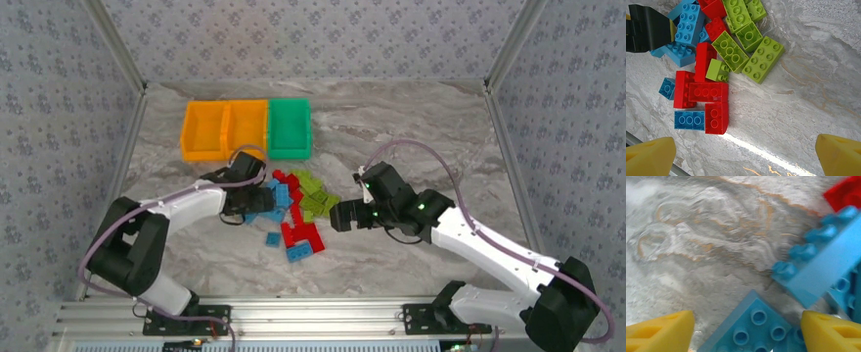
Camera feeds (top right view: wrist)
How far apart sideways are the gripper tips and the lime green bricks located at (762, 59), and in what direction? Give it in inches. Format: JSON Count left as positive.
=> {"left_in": -1.0}
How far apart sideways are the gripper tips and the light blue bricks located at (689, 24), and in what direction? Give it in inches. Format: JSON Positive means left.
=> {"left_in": 3.5}
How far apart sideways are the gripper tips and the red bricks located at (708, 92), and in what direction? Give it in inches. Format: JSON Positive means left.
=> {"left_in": 2.3}
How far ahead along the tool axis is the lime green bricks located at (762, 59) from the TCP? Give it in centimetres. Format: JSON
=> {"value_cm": 13.4}
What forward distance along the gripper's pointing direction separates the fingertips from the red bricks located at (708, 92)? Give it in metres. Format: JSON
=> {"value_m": 0.138}
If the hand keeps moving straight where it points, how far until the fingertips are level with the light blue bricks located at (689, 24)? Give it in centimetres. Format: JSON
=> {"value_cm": 18.3}
